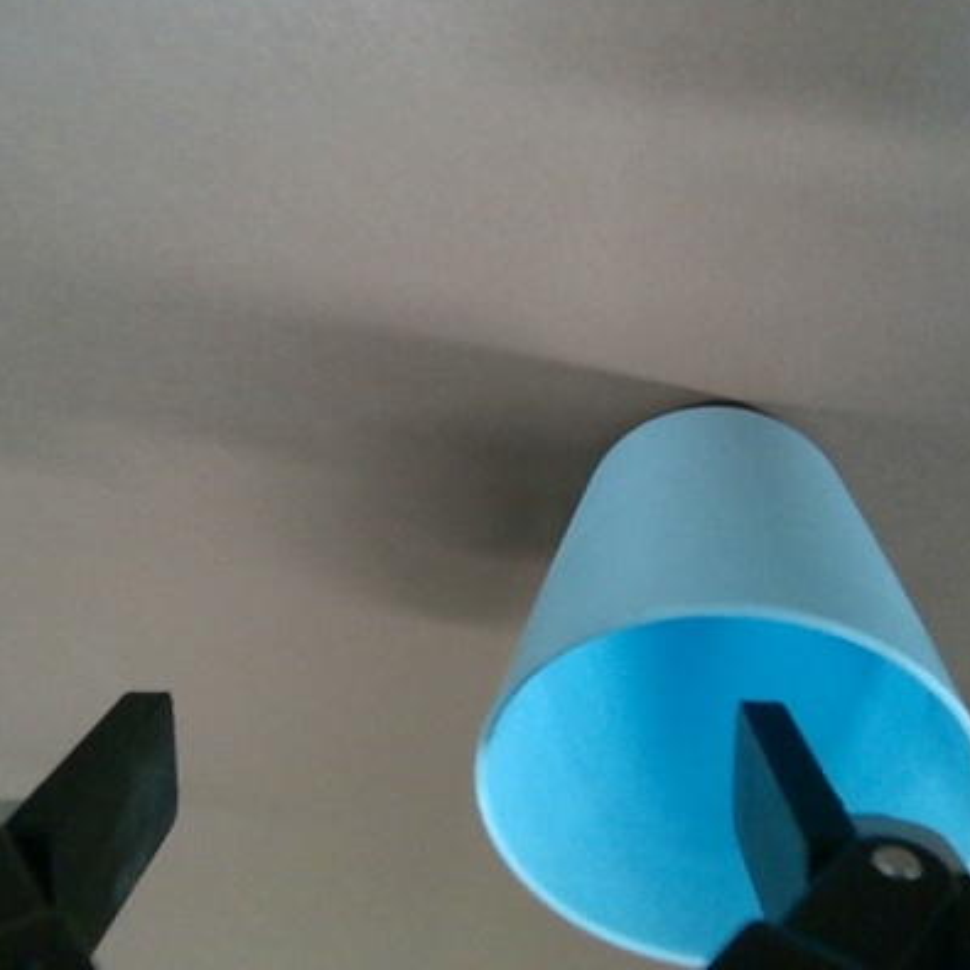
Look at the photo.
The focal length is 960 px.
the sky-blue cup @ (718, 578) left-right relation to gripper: Right
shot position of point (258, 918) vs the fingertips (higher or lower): Lower
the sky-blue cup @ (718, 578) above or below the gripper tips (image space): Above
